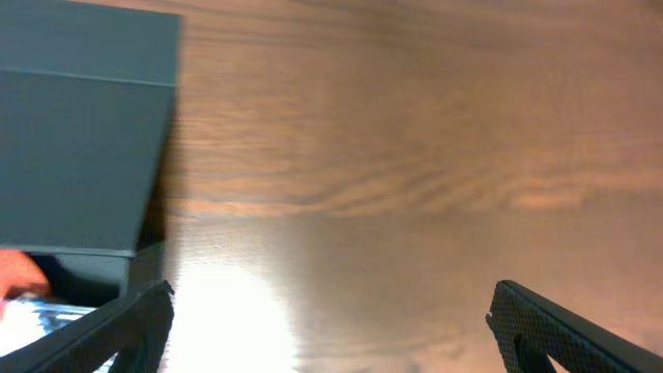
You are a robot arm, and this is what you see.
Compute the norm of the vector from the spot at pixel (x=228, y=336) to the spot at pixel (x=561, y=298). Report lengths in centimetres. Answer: 41.1 centimetres
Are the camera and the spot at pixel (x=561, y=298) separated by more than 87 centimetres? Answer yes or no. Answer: no
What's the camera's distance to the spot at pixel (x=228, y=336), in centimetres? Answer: 37.5 centimetres
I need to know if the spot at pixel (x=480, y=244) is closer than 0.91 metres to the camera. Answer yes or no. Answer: yes
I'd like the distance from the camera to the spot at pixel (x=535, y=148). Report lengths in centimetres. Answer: 41.2 centimetres
